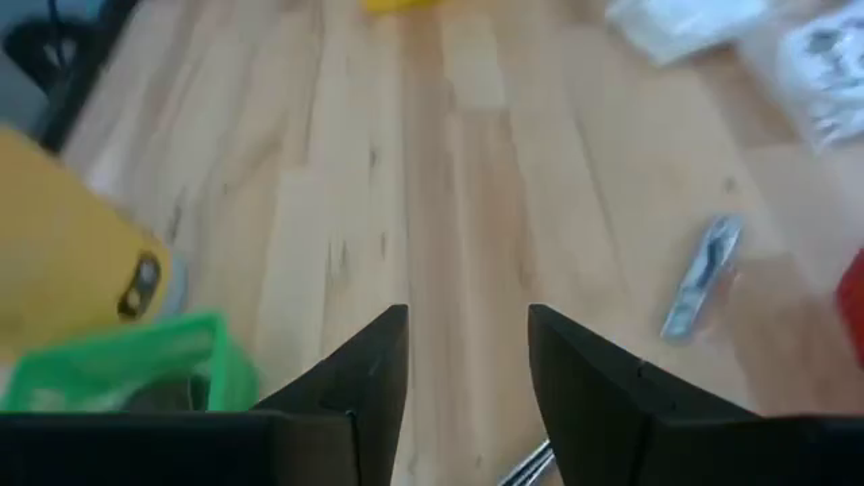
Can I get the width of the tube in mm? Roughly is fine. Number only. 16
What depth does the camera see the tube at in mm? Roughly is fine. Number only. 229
